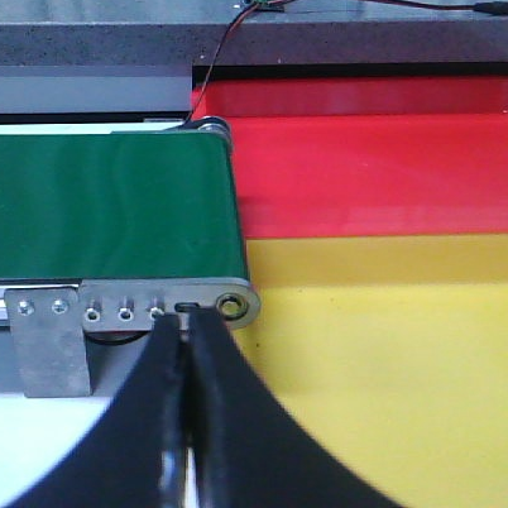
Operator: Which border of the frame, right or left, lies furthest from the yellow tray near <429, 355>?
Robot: left
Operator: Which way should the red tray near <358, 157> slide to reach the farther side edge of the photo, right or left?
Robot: left
